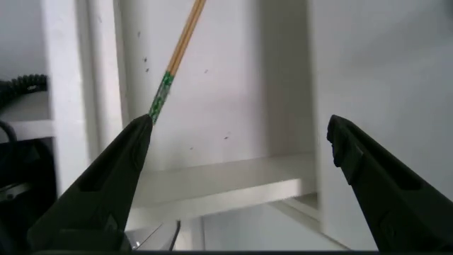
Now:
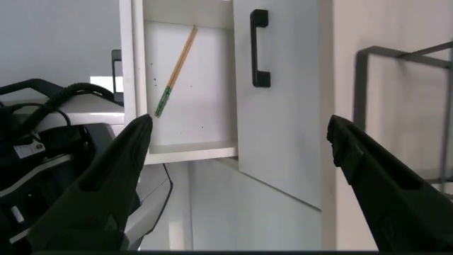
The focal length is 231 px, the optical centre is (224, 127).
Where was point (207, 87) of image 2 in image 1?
[232, 72]
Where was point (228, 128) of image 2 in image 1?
[265, 138]
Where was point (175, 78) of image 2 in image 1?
[179, 58]
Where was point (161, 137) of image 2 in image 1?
[157, 158]
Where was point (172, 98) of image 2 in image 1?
[174, 91]
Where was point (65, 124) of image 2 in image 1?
[7, 140]
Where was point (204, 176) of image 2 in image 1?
[228, 211]
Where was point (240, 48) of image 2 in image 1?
out of view
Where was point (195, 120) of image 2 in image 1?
[214, 127]
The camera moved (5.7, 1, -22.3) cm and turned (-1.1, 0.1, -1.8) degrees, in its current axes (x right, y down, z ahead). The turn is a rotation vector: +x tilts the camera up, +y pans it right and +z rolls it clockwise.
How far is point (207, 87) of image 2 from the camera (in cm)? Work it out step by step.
In image 1: (232, 72)
Lens distortion: small
Without the rotation = (232, 72) rotated by (1.1, -0.1, 1.8) degrees = (233, 68)
Disparity in x = 233 - 207 = 26 px
Pixels from centre = 233 - 224 = 9 px
Depth = (focal length * move right - pixels from centre * move ahead) / disparity = (231 * 5.7 - 9 * (-22.3)) / 26 = (1316.7 - (-200.7)) / 26 = 1517.4 / 26 = 58.4 cm
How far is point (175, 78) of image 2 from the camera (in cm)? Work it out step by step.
In image 1: (179, 58)
Lens distortion: small
Without the rotation = (179, 58) rotated by (1.1, -0.1, 1.8) degrees = (181, 52)
Disparity in y = 52 - 78 = -26 px
Pixels from centre = 52 - 127 = -75 px
Depth = (focal length * move down - pixels from centre * move ahead) / disparity = (231 * 1 - (-75) * (-22.3)) / (-26) = (231 - 1672.5) / (-26) = -1441.5 / (-26) = 55.4 cm
